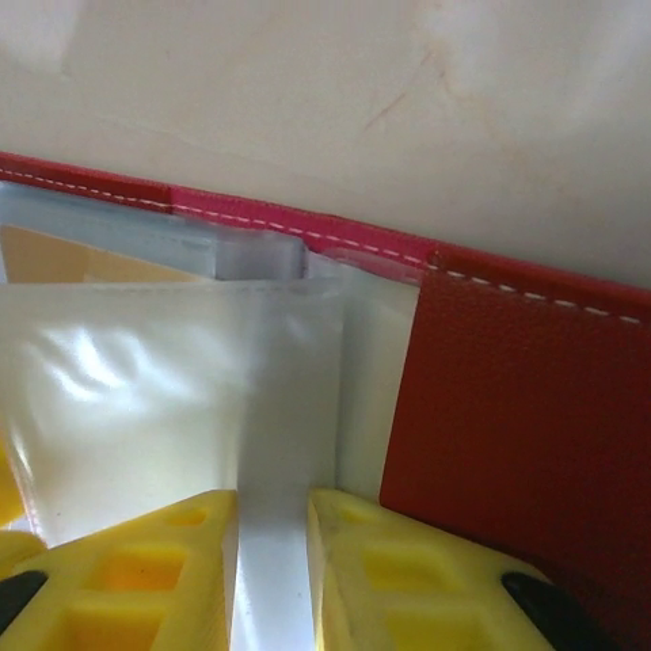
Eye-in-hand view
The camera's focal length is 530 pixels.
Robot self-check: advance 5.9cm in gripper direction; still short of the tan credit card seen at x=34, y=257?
nope
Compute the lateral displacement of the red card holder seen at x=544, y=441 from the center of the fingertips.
3.3cm to the right
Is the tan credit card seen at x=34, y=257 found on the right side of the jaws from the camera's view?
nope
